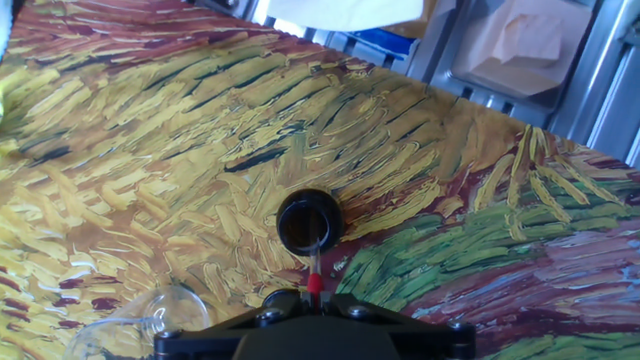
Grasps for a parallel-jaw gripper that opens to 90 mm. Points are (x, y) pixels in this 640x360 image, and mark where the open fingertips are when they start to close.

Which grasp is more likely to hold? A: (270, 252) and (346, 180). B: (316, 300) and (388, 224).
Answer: A

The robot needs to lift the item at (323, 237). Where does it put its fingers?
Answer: [[271, 194], [350, 244]]

